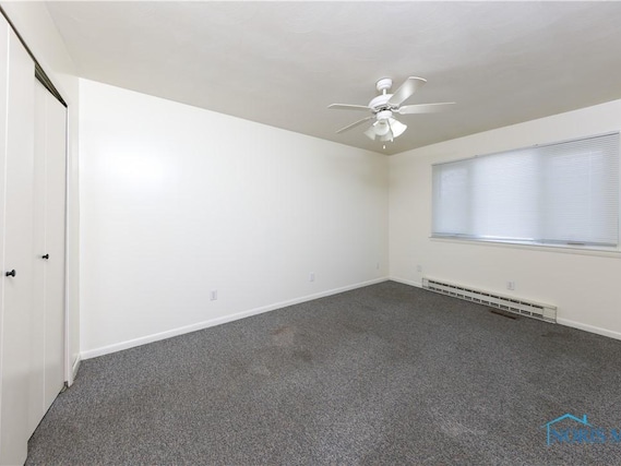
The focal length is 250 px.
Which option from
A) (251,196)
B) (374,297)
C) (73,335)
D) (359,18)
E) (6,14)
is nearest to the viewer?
(6,14)

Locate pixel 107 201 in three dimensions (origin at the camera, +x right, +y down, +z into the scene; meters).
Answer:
(-1.92, -0.30, 2.41)

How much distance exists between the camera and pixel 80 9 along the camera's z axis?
1.53m

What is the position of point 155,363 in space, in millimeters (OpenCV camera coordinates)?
(-1374, 1164, 2255)

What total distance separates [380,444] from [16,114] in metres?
2.55

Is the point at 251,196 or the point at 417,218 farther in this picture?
the point at 417,218

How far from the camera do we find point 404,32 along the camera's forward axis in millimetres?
1677

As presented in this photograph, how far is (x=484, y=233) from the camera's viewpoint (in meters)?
3.78

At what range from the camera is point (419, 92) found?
8.06 feet

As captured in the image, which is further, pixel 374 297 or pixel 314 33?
pixel 374 297

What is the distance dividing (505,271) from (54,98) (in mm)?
5060

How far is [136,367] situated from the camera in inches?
86.8

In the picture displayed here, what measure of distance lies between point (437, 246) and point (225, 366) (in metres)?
3.75

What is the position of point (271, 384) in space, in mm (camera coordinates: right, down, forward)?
(-305, 1188, 1975)

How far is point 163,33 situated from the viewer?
67.7 inches

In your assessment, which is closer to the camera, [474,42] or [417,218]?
[474,42]

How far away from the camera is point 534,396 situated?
1.82 m

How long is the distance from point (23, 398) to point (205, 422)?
36.3 inches

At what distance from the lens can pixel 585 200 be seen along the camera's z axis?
2.88m

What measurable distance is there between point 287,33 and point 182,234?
2175mm

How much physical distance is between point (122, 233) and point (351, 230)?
3273mm

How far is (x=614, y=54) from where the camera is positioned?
74.6 inches

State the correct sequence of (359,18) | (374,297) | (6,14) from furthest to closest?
(374,297) → (359,18) → (6,14)
